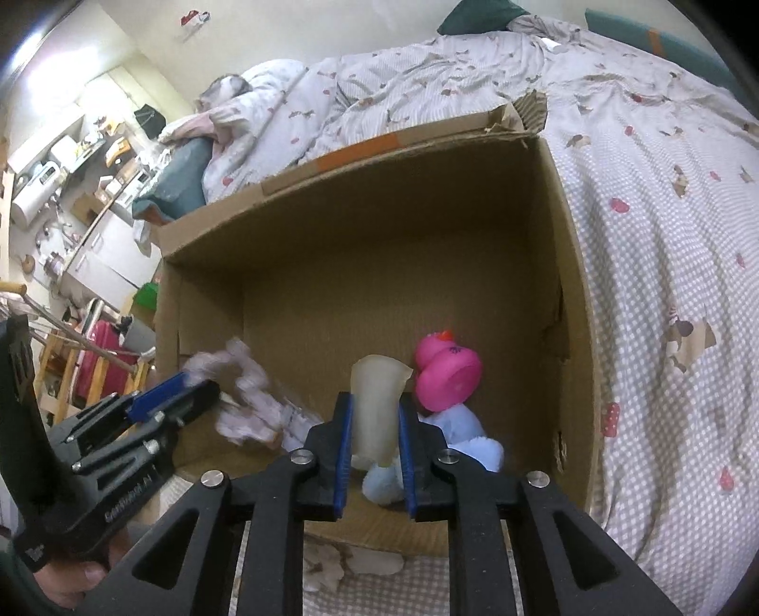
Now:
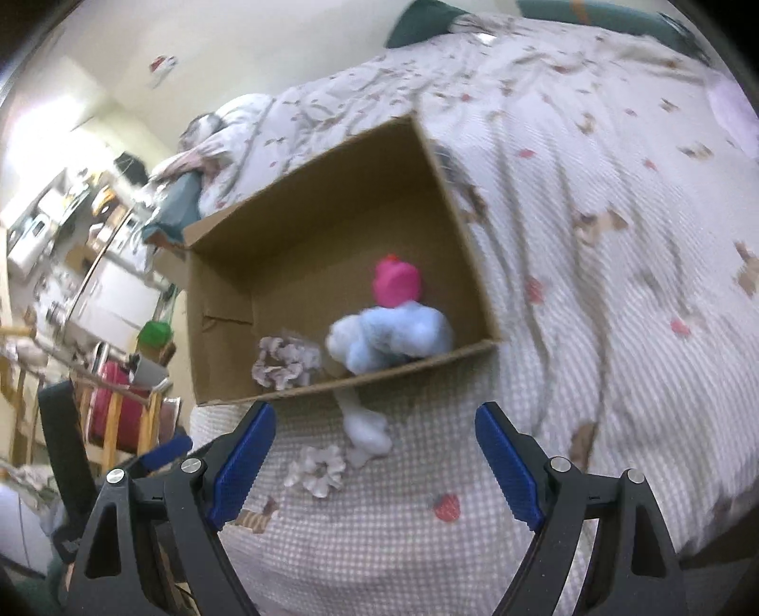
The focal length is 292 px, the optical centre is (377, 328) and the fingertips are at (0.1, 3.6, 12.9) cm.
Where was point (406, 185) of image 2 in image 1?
[475, 218]
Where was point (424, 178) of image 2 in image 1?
[505, 215]
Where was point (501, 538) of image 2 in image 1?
out of view
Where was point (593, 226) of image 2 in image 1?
[687, 339]
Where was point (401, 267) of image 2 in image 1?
[462, 362]
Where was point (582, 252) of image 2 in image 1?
[670, 374]
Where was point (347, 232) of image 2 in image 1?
[383, 268]
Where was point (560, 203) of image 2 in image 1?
[655, 294]
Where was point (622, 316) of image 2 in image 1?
[686, 465]
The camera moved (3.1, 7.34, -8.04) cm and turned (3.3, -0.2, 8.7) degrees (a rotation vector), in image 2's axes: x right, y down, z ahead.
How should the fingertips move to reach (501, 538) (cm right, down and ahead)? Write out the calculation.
In image 1: out of view, so can't triangulate
Depth: about 14.9 cm
Right of the camera: about 8.5 cm
Down from the camera: about 14.4 cm
From the fingertips = (right, down, depth) - fingertips = (8.5, 14.4, 14.9) - (0.1, 3.6, 12.9) = (8.4, 10.8, 2.0) cm
Between the fingers? no
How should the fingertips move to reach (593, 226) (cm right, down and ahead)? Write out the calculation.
In image 1: (687, 339)
Lens distortion: too large to triangulate
Depth: about 19.9 cm
Right of the camera: about 19.6 cm
Down from the camera: about -9.3 cm
From the fingertips = (right, down, depth) - fingertips = (19.6, -9.3, 19.9) - (0.1, 3.6, 12.9) = (19.5, -12.9, 7.0) cm
Between the fingers? no
